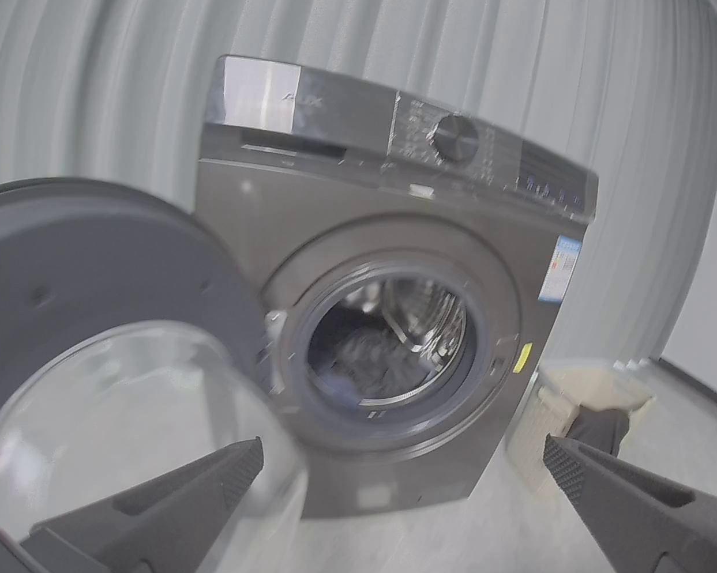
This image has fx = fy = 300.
### Looking at this photo, what's the depth of pixel (x=213, y=262)? Report lengths in centimeters.
23.0 cm

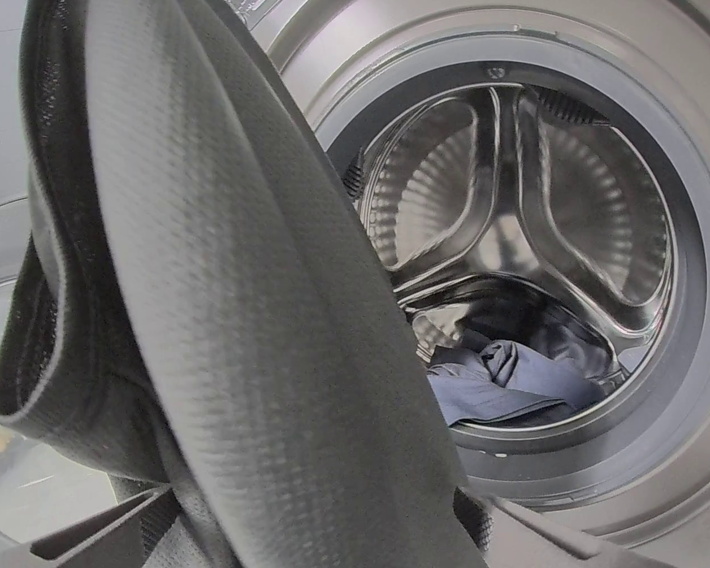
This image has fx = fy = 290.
### Looking at this photo, what's the depth of pixel (x=473, y=371)? Report lengths in centimeters.
36.4 cm

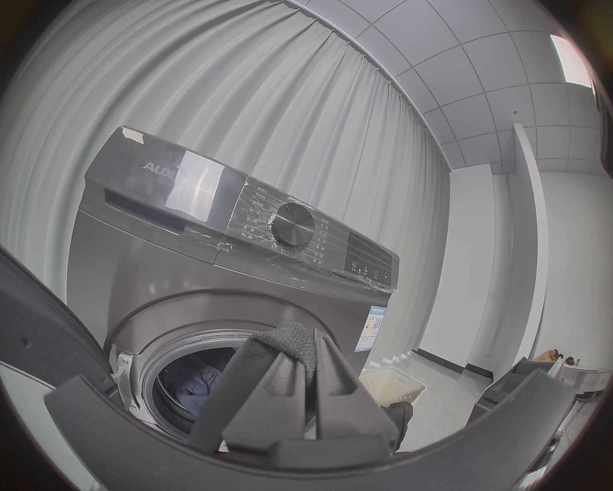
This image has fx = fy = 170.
### Looking at this photo, what's the depth of pixel (x=445, y=243)? Report lengths in centimeters.
198.2 cm

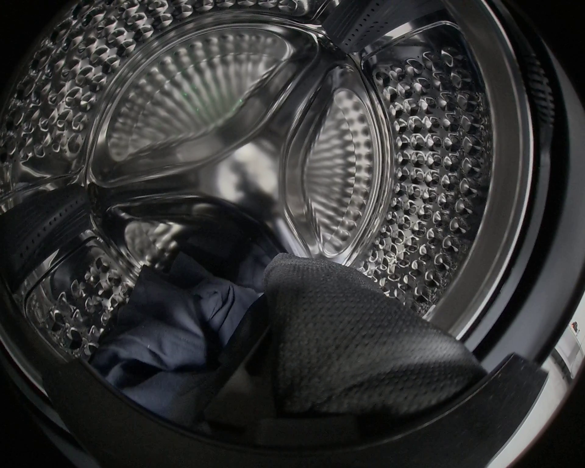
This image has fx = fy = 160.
### Looking at this photo, what's the depth of pixel (x=210, y=358)? Report lengths in centimeters.
11.6 cm

